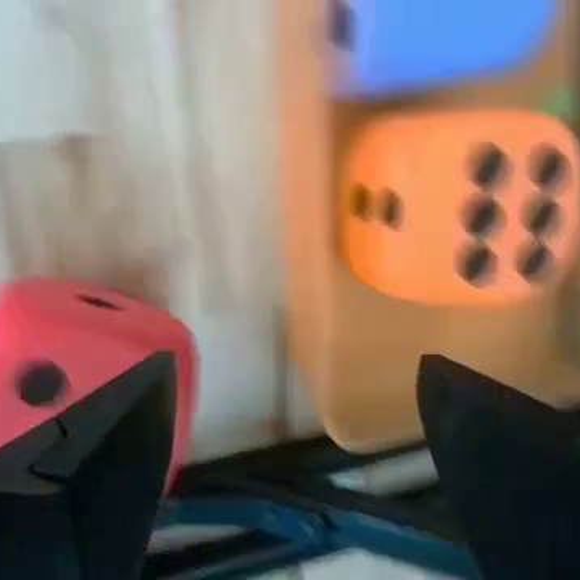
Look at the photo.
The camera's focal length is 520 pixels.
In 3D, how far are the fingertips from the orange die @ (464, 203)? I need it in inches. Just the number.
5
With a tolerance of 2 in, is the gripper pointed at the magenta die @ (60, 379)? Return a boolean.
False
